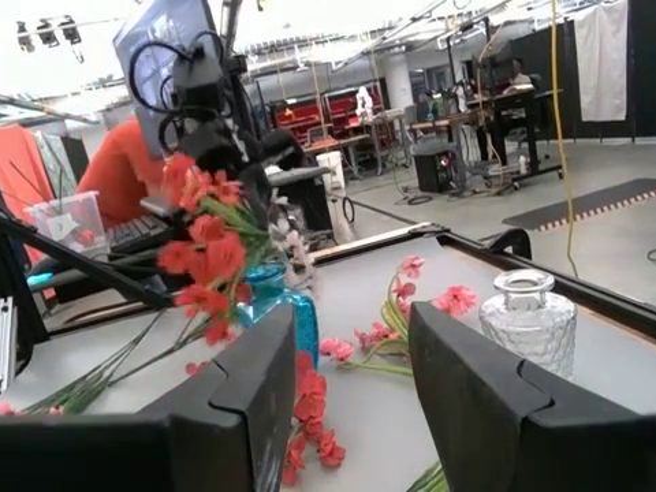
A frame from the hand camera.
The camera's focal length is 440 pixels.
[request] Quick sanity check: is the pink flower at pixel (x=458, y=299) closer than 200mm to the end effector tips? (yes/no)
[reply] no
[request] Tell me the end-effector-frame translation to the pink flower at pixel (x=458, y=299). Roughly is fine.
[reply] Move 158mm right, 174mm down and 354mm forward.
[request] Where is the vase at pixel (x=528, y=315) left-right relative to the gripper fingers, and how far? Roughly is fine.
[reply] Roughly 161mm right.
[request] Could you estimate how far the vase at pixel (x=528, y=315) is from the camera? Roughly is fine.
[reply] 346mm.
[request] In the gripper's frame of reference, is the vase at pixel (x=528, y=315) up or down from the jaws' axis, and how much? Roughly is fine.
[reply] The gripper should go 114mm down.
